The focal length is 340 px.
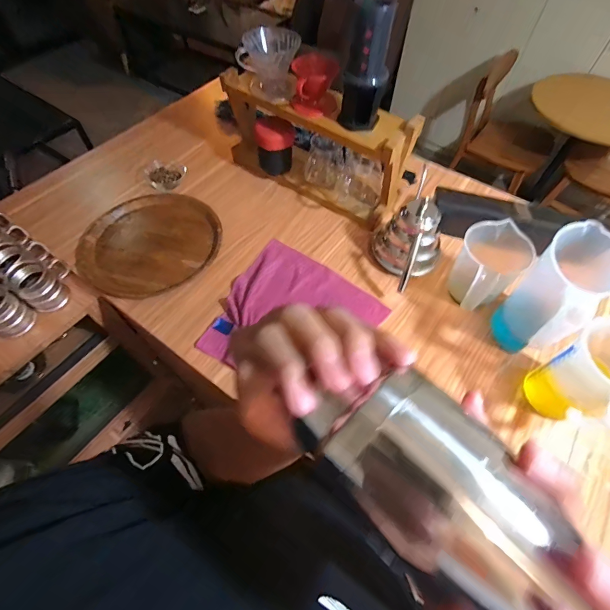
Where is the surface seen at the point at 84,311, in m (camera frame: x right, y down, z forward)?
(-0.466, 0.014, 0.722)

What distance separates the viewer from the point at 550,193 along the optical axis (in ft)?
6.506

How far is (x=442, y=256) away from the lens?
29.41 inches

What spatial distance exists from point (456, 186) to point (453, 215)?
0.180 m

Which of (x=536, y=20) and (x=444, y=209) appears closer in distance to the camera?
(x=444, y=209)

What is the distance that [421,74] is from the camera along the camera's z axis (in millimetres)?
2089

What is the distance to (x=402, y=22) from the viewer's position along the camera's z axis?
7.041 feet

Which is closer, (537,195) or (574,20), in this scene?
(574,20)

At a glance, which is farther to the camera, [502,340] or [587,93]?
[587,93]

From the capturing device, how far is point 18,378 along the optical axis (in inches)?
30.32

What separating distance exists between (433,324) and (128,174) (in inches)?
33.59

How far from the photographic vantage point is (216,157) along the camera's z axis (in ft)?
3.062

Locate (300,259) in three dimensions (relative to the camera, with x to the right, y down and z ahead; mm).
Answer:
(-10, -99, 747)

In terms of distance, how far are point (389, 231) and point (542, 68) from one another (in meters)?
1.825

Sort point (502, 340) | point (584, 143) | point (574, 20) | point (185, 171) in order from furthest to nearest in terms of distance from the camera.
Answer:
point (584, 143) → point (574, 20) → point (185, 171) → point (502, 340)

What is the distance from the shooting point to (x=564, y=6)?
1598mm

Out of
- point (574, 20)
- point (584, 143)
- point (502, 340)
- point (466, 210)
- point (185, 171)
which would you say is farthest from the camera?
point (584, 143)

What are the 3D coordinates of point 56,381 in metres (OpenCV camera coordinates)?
(-0.574, 0.176, 0.790)

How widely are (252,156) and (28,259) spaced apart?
559 mm

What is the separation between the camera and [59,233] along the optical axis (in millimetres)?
799

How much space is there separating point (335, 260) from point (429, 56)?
6.481 feet

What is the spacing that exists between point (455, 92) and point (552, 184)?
2.578ft

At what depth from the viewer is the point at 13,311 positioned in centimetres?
65.2
